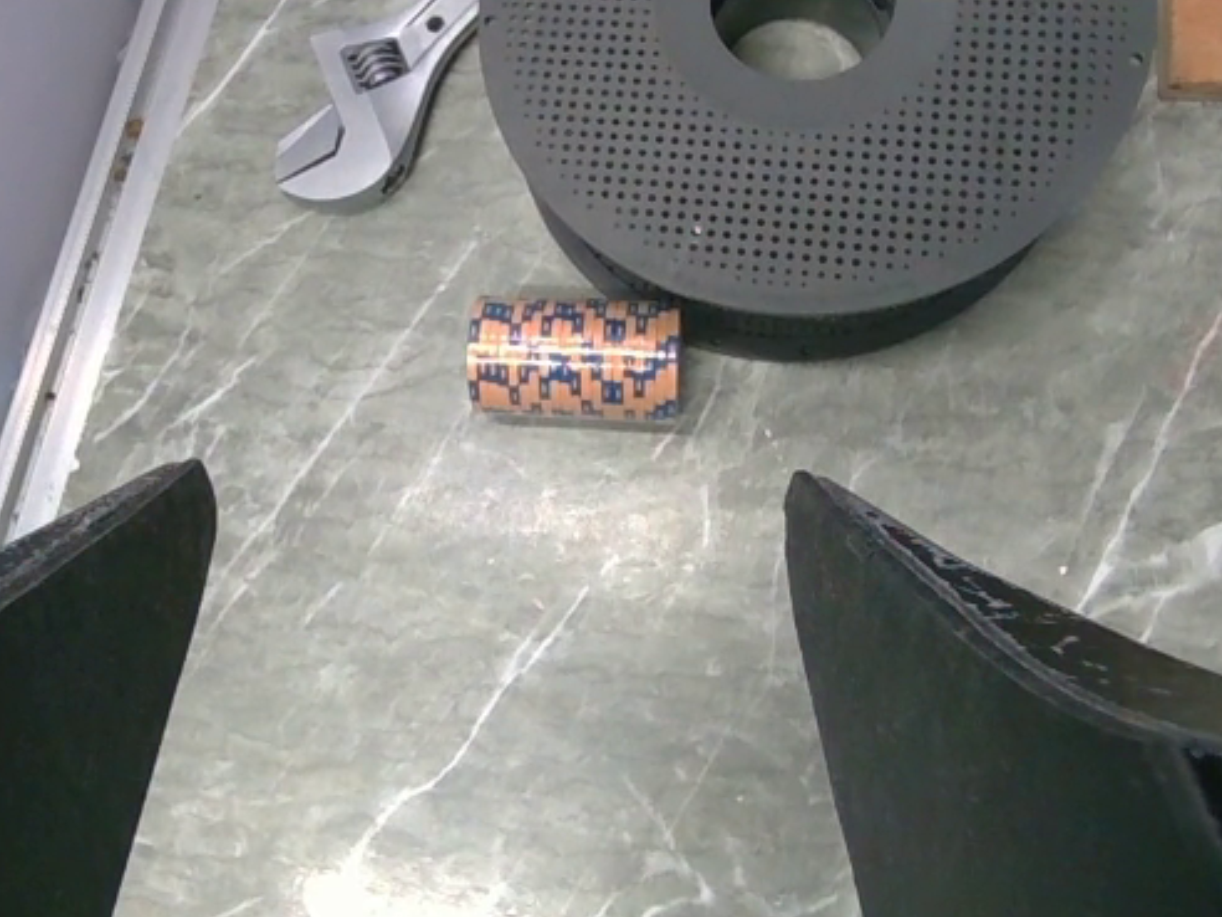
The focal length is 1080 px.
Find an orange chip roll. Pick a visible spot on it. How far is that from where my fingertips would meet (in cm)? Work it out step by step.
Where the fingertips would meet: pixel (494, 493), depth ≈ 14.9 cm
Orange chip roll: pixel (574, 361), depth ≈ 33.9 cm
Forward = object depth - fingertip depth = 33.9 - 14.9 = 19.0 cm
Right of the fingertips ≈ 1.8 cm
Down from the fingertips ≈ -1.9 cm
Distance = √(forward² + right² + down²) = √(19.0² + 1.8² + (-1.9)²) = 19.2 cm
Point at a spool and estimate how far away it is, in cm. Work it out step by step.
Position in the image: (977, 38)
Opposite edges: (483, 49), (1153, 49)
Size in pixels = 1153 - 483 = 670 px
Actual size ≈ 19.5 cm
Depth = focal length × actual size / size in pixels = 1080 × 19.5 / 670 = 31.4 cm
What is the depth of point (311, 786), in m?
0.364
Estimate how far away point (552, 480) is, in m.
0.372
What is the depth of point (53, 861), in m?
0.101
